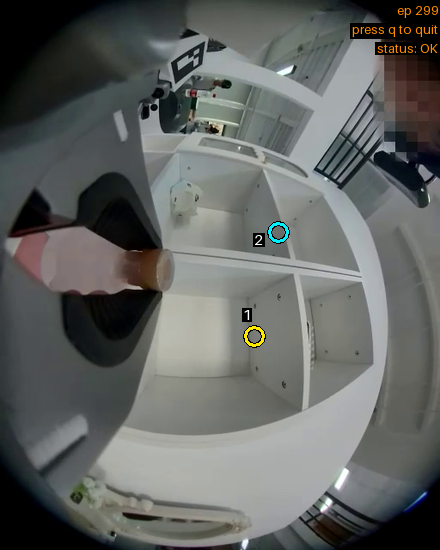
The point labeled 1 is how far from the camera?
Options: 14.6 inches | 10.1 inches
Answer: 14.6 inches
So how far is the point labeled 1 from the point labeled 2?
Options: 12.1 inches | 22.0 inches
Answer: 12.1 inches
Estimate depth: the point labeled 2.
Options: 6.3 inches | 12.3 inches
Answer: 12.3 inches
